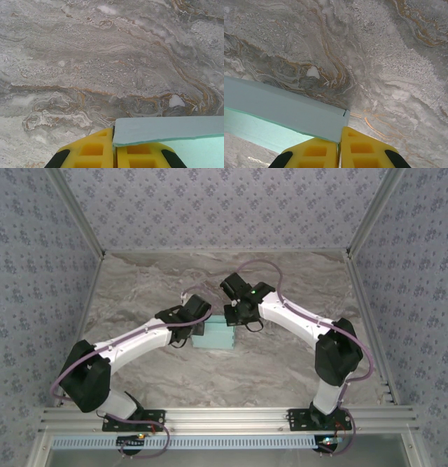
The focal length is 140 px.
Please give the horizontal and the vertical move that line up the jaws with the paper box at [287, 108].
3.3 centimetres left and 2.0 centimetres up.

